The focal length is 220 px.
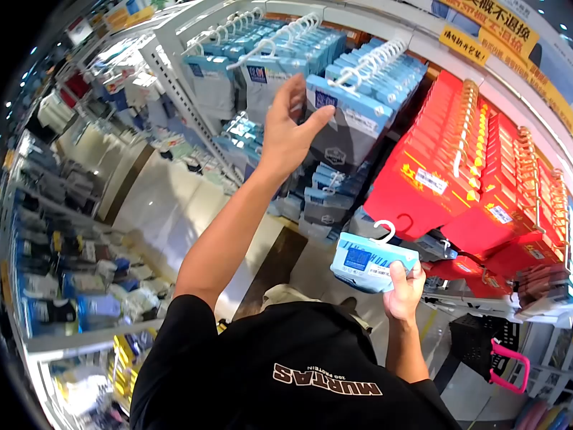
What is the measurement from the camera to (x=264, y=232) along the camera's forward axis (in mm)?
1533

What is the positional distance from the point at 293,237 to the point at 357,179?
43.36 inches

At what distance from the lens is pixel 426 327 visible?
1.489m

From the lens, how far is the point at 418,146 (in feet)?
0.760

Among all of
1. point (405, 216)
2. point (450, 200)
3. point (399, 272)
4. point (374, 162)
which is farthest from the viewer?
point (374, 162)

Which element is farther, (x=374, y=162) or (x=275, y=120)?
(x=374, y=162)

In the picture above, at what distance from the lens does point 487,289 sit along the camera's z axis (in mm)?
480

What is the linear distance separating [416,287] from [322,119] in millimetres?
288

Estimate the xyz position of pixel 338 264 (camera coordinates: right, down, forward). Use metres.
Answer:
(0.081, 0.078, 0.330)

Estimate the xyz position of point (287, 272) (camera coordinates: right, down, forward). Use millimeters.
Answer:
(0, 423, 1585)

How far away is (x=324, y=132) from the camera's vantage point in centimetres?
34.7

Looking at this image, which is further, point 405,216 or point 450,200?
point 405,216

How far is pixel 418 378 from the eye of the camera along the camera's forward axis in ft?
0.912

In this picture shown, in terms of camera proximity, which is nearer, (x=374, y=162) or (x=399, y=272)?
(x=399, y=272)

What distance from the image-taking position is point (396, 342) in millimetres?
315

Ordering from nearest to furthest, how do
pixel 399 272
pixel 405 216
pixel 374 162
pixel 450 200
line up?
pixel 450 200, pixel 399 272, pixel 405 216, pixel 374 162

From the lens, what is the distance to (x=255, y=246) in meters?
1.539

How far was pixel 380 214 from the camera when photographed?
1.151ft

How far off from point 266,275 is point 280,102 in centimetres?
148.8

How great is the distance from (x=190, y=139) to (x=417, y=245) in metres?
0.888

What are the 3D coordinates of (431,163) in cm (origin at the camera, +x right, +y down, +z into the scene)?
(17.9, -6.9, 22.6)

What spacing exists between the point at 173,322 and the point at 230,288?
1.508 m

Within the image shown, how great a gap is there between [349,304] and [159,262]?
1.776 m
